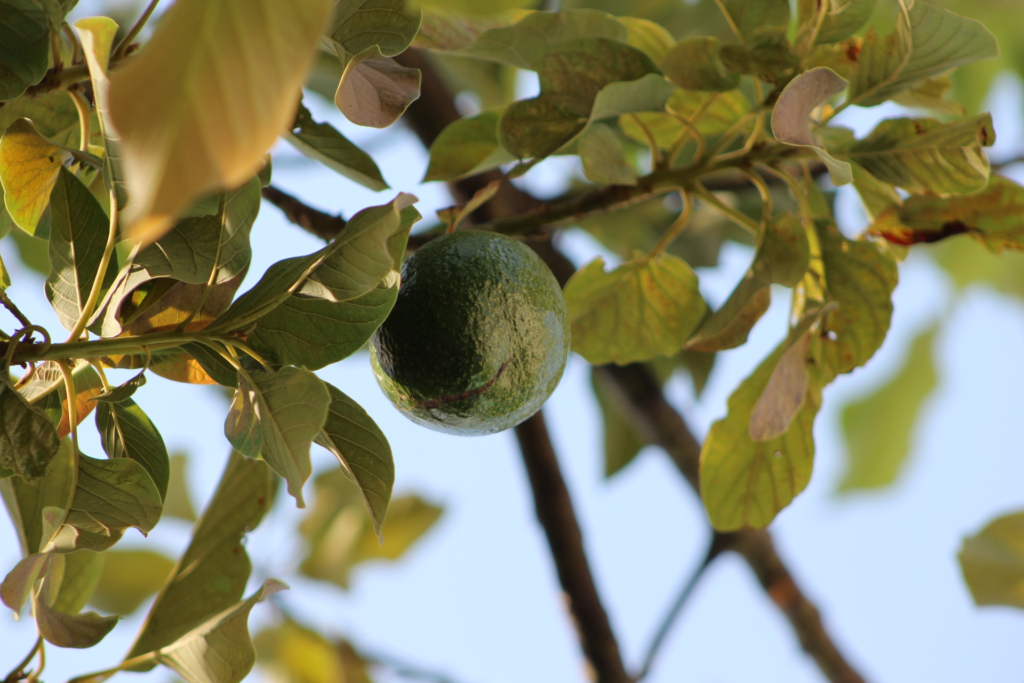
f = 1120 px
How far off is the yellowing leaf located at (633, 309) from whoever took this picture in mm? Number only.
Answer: 479
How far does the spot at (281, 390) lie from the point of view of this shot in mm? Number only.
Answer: 327
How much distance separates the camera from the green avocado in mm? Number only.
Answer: 379
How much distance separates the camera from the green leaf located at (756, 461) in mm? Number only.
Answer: 465
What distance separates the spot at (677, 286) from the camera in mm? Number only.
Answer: 474
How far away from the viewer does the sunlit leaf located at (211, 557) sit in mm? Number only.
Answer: 472
